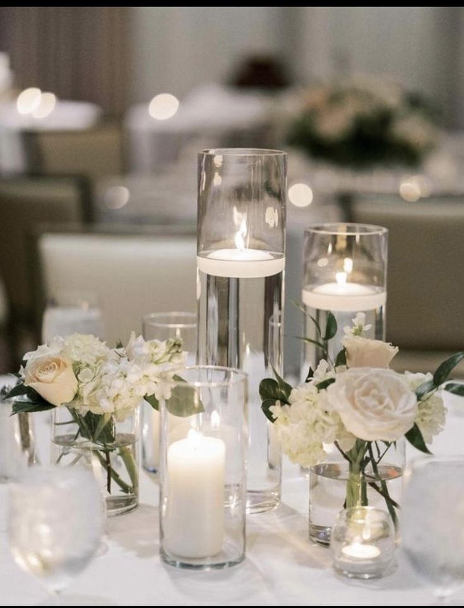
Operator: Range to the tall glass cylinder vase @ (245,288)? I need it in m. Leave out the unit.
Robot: 1.73
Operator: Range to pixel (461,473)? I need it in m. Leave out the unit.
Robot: 1.44
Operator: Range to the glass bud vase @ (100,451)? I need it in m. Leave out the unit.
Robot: 1.69
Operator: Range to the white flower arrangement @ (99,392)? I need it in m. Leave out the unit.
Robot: 1.65
